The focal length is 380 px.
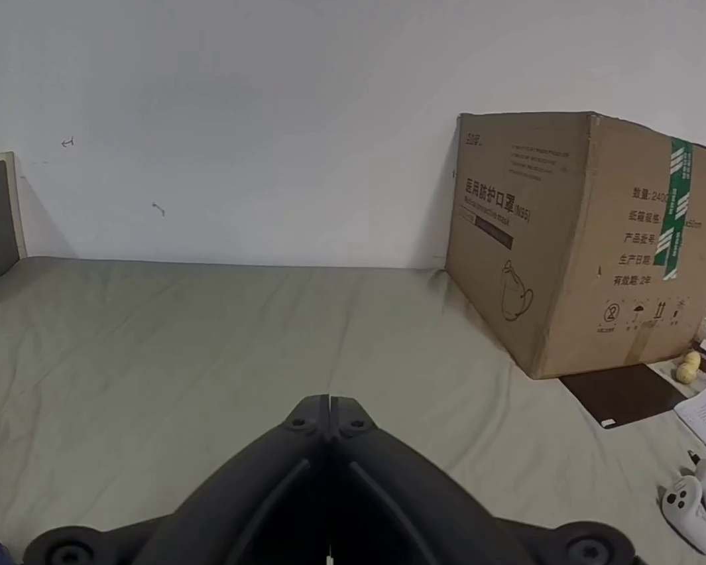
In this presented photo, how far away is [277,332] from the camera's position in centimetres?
77.5

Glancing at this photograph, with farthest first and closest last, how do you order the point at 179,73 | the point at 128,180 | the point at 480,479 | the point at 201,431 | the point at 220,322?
the point at 128,180 → the point at 179,73 → the point at 220,322 → the point at 201,431 → the point at 480,479

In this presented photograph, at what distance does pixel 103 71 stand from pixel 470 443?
4.363 feet

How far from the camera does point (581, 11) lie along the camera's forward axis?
0.918 meters

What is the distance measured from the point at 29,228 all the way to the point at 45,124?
1.267 feet

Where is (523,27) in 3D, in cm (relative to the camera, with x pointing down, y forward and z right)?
(-79.0, 94.1, 56.4)

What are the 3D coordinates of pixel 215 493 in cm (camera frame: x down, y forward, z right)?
(4.4, 6.6, -2.7)

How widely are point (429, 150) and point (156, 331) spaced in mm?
897

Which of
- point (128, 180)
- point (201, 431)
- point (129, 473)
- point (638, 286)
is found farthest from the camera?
point (128, 180)

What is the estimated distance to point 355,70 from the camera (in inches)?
38.02

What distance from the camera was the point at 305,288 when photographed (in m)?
0.996

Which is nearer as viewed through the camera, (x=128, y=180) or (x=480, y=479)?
(x=480, y=479)

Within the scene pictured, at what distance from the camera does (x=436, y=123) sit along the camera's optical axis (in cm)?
105.1

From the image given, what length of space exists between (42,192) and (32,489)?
1.095 metres

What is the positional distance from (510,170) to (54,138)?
4.469ft

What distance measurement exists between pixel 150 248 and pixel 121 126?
405 millimetres

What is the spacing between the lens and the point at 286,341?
29.35 inches

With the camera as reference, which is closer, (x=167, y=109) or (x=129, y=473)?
(x=129, y=473)

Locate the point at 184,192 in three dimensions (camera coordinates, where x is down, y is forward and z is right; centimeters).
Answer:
(-26.8, 105.1, -51.4)

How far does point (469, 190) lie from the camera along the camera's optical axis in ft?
3.344

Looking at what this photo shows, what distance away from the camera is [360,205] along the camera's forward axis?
44.48 inches

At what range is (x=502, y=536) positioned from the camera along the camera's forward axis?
5.5 cm
